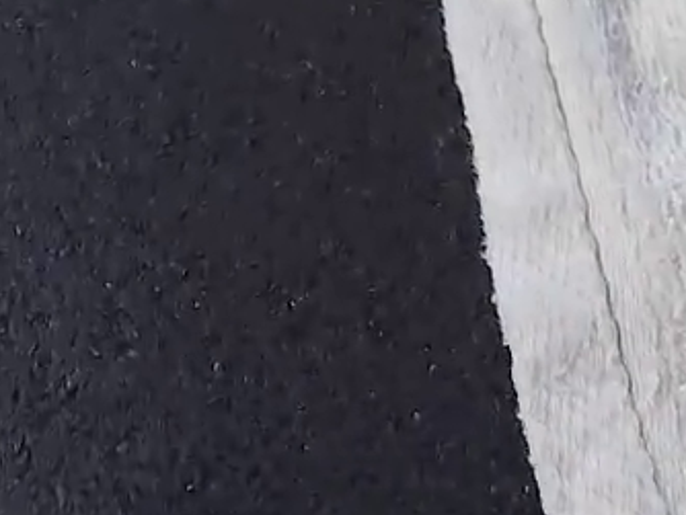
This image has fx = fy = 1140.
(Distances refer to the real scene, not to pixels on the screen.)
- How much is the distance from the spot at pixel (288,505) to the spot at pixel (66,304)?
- About 39 mm, straight-line.
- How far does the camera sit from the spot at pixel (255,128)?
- I'd estimate 153 mm.
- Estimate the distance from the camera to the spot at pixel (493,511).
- The depth is 133 mm.
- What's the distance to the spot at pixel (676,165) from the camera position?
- Close to 147 mm.
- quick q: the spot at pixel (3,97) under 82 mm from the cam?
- no
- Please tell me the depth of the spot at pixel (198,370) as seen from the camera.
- I'd say 140 mm.
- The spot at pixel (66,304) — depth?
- That's 144 mm.
